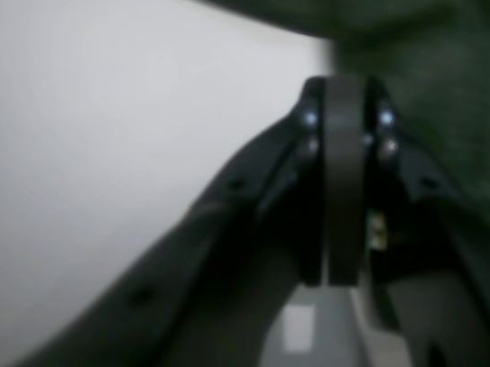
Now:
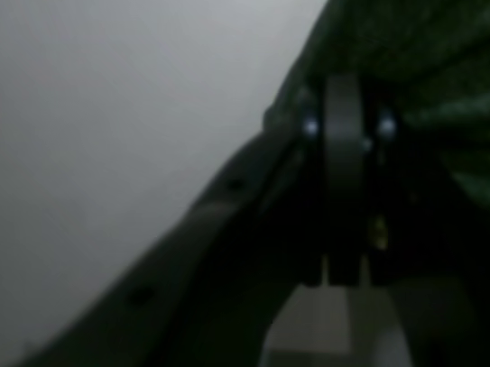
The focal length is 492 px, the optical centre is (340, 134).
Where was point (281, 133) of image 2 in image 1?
on the gripper
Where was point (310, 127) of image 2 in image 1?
on the gripper
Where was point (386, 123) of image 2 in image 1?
on the gripper
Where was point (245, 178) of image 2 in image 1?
on the gripper
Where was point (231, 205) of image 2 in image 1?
on the gripper
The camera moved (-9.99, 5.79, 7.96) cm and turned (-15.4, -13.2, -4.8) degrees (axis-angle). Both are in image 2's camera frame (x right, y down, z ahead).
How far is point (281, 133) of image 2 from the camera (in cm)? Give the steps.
Same point in image 1: it moves with the camera, so can't triangulate
Estimated depth ≈ 10.0 cm
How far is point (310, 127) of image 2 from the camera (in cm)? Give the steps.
Same point in image 1: it moves with the camera, so can't triangulate
Estimated depth ≈ 10.1 cm
